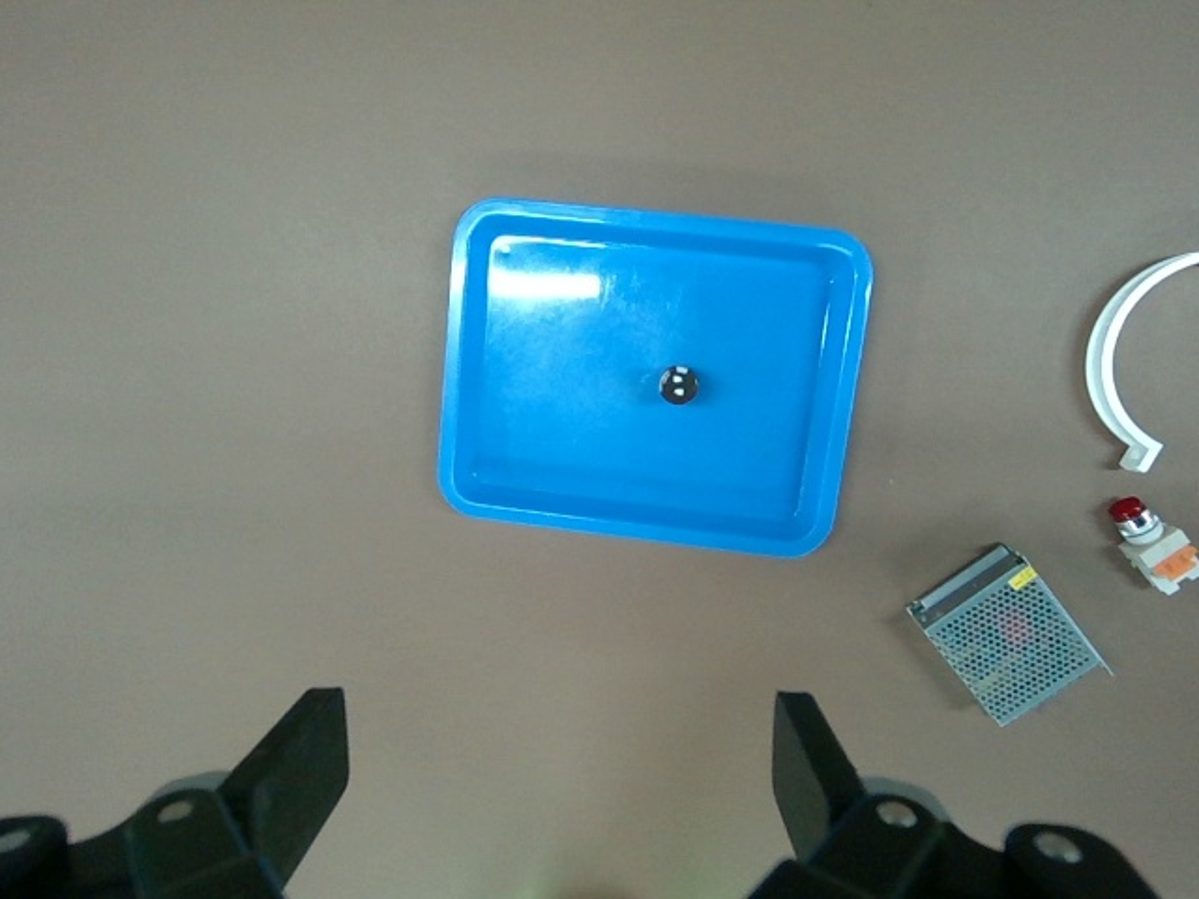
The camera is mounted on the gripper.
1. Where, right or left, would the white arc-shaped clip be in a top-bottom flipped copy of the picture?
right
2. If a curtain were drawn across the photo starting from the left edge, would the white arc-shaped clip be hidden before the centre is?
no
